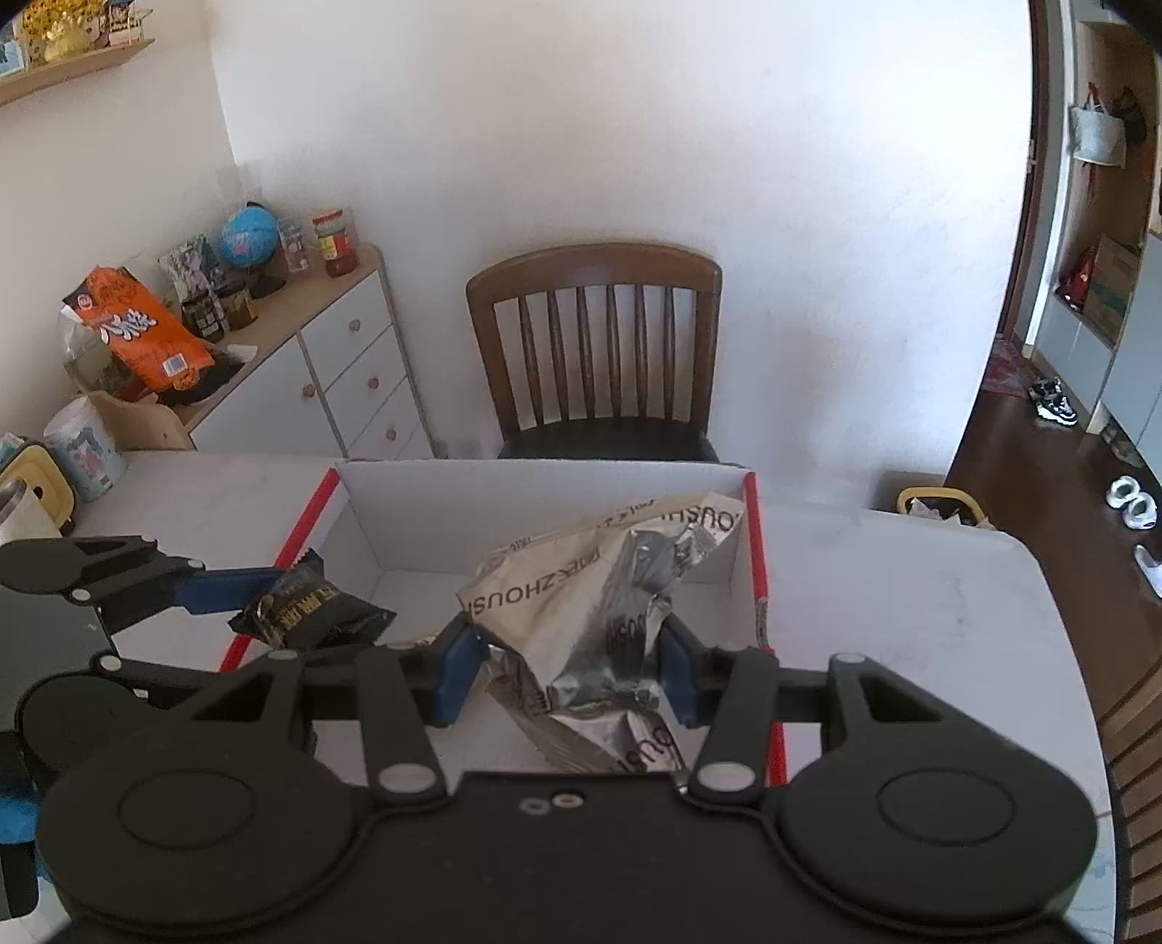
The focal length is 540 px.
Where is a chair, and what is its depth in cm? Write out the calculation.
Position in the image: (596, 342)
Endpoints: (479, 349), (715, 351)
Size in pixels = sqrt((715 - 479)^2 + (351 - 349)^2) = 236 px
Real size ≈ 42.9 cm
Distance from the camera = focal length * real size / size in pixels = 540 * 42.9 / 236 = 98.2 cm
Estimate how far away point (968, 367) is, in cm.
86.5
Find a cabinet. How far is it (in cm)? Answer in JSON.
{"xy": [327, 371], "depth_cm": 88.8}
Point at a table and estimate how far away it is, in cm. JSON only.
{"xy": [908, 603], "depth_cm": 33.7}
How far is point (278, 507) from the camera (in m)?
0.49
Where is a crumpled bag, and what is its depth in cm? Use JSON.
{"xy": [596, 611], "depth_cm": 11.8}
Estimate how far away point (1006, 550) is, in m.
0.35
